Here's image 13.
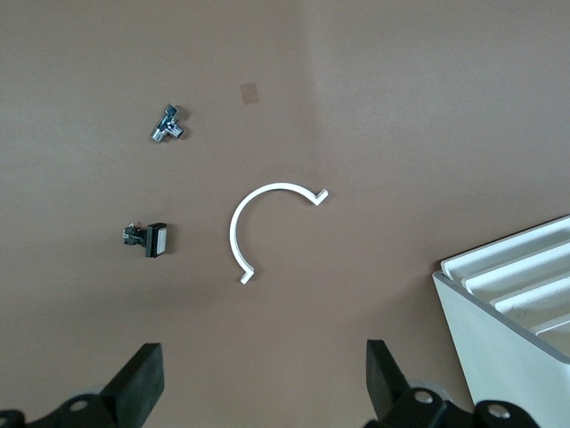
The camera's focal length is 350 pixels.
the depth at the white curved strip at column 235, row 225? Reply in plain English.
I'd estimate 54.7 cm.
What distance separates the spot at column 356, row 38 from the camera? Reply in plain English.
About 52.4 cm from the camera.
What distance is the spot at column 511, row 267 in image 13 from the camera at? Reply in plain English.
I'd estimate 50.5 cm.
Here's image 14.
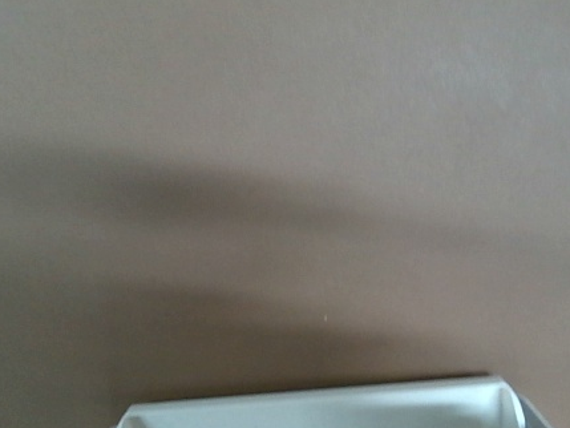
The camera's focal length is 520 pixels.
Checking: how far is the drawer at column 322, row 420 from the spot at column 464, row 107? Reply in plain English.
21.7 cm or so.
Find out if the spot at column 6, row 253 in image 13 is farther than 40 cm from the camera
Yes
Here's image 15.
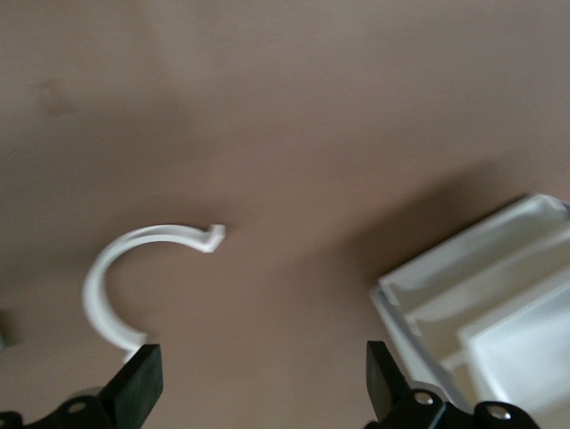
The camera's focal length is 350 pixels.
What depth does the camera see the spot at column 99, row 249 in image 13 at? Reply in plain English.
I'd say 55.3 cm.
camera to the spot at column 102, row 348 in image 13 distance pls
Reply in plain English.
About 57.7 cm.
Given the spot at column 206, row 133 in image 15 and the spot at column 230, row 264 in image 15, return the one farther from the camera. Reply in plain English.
That's the spot at column 230, row 264 in image 15.
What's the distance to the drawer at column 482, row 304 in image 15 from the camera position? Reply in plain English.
I'd estimate 40.8 cm.
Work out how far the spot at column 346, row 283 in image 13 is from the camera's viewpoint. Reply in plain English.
That's 58.2 cm.
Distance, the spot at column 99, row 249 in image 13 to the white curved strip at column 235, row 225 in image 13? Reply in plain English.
Estimated: 22.5 cm.
